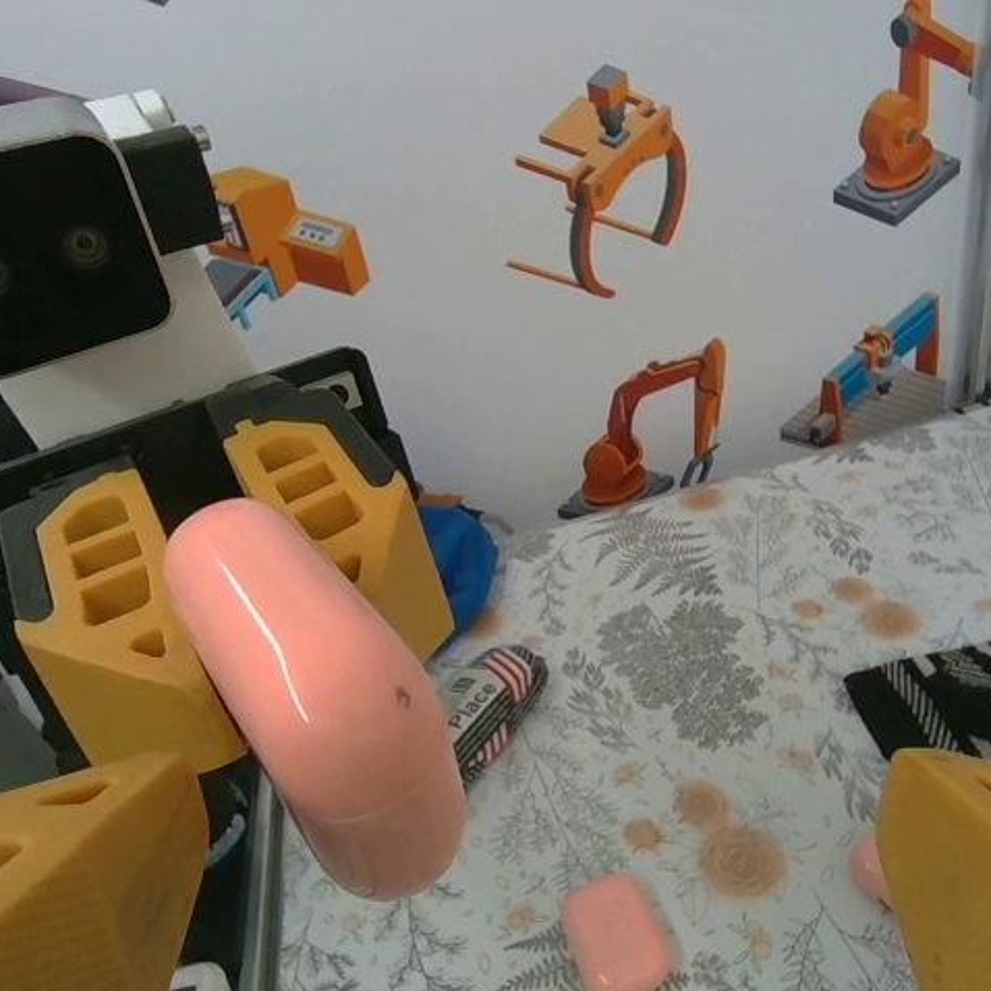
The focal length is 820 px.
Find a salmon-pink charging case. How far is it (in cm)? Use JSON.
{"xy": [334, 705], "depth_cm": 9.3}
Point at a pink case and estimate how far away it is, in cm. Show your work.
Pixel: (614, 933)
Endpoints: (573, 957), (655, 923)
Apparent span = √((655 − 573)² + (957 − 923)²) = 89 px
Actual span ≈ 4.4 cm
Distance from the camera = focal length × actual span / apparent span = 820 × 4.4 / 89 = 40.5 cm
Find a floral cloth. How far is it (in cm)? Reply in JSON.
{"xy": [693, 755], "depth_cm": 50.7}
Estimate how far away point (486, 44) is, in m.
0.624
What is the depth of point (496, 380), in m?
0.757
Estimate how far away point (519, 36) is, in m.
0.626
